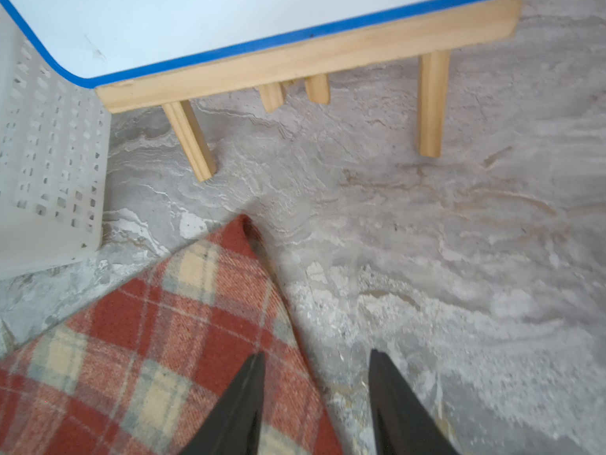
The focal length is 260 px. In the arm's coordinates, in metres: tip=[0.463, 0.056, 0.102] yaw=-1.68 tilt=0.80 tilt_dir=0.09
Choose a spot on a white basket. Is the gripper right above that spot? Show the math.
White basket: pixel (34, 124)
Going straight down, the gripper lands at: (349, 343)
Gap right in the picture ≈ -0.190 m
Gap up in the picture ≈ 0.123 m
Picture right, in the arm's axes = (cos(yaw), sin(yaw)) = (cos(-1.68), sin(-1.68)) = (-0.109, -0.994)
Picture up, in the arm's axes = (-sin(yaw), cos(yaw)) = (0.994, -0.109)
Move = gap right × picture right + gap up × picture up = -0.190 × (-0.109, -0.994) + 0.123 × (0.994, -0.109) = (0.143, 0.175) m
Goal = tip + move = (0.463, 0.056) + (0.143, 0.175) = (0.606, 0.231) m
Length of the move = √(0.143² + 0.175²) = 0.226 m
Lined up (within 0.02 m)? 0.226 ≥ 0.02, so no
